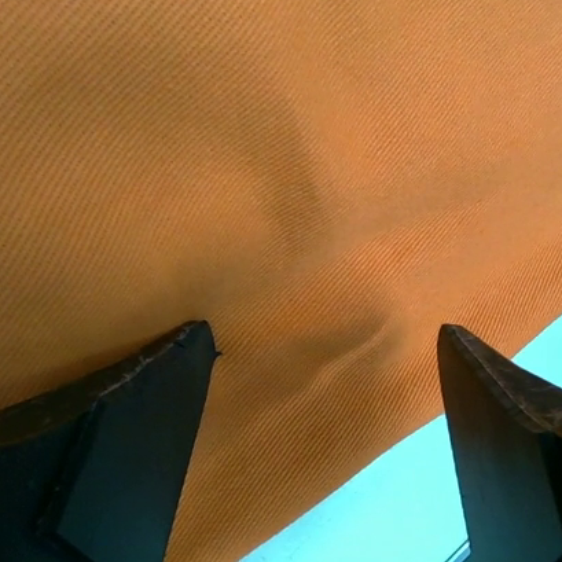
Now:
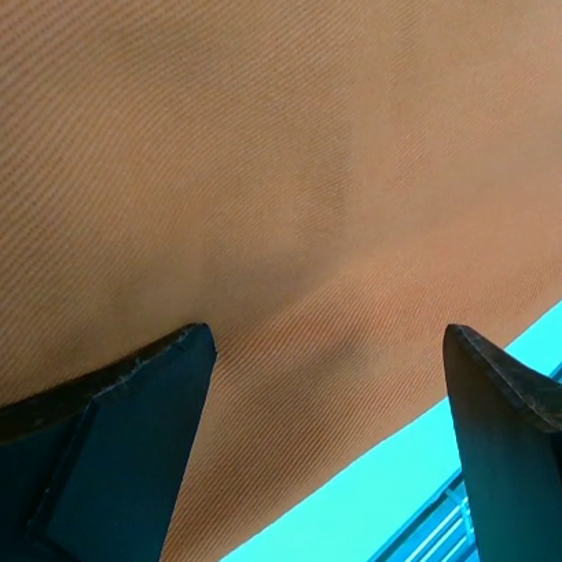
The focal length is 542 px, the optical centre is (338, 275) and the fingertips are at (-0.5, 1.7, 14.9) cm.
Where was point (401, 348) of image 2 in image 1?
[413, 337]
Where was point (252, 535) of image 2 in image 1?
[270, 536]
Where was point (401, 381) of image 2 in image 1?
[414, 373]
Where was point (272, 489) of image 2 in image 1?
[286, 489]
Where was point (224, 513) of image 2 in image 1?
[235, 512]
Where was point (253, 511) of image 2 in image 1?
[268, 512]
